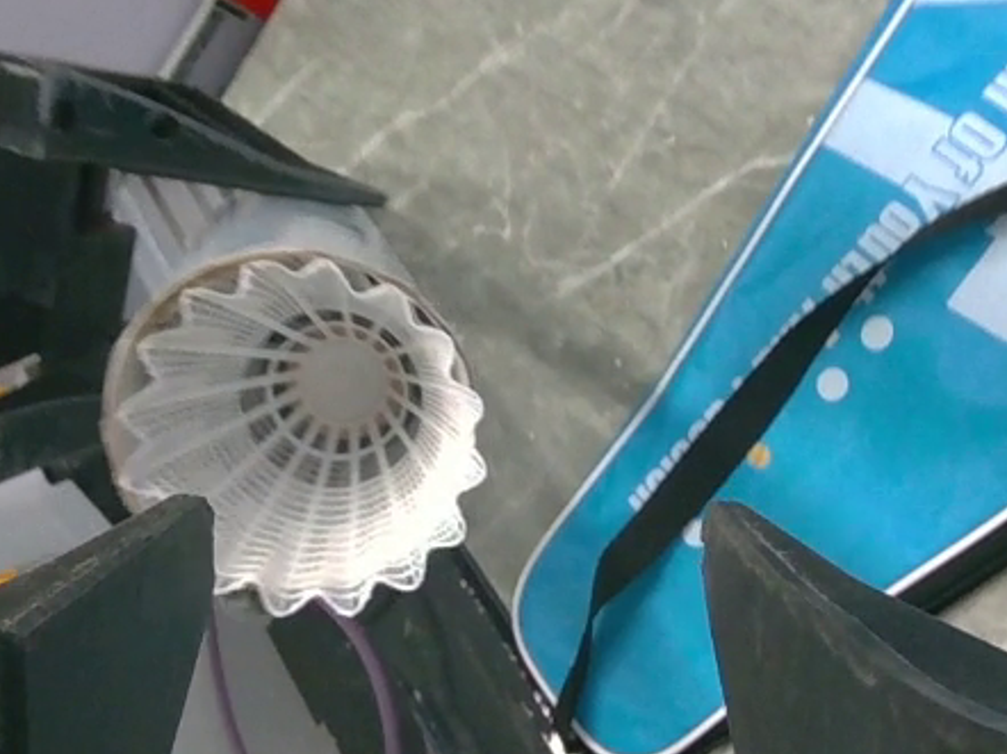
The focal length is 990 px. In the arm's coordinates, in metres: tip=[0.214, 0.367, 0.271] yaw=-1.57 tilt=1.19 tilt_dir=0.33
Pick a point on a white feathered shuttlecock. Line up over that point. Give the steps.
White feathered shuttlecock: at (301, 413)
Going straight down, the gripper lands at: (930, 557)
Offset right in the image ~ -0.046 m
Offset up in the image ~ 0.023 m
Image right, in the arm's axes = (cos(yaw), sin(yaw)) = (cos(-1.57), sin(-1.57)) = (0.001, -1.000)
Image up, in the arm's axes = (-sin(yaw), cos(yaw)) = (1.000, 0.001)
Move = offset right * image right + offset up * image up = -0.046 * (0.001, -1.000) + 0.023 * (1.000, 0.001) = (0.023, 0.046) m
Target = tip + move = (0.214, 0.367) + (0.023, 0.046) = (0.237, 0.413) m
Distance to move = sqrt(0.023**2 + 0.046**2) = 0.051 m
Lined up before moving (within 0.02 m)? 0.051 >= 0.02, so no
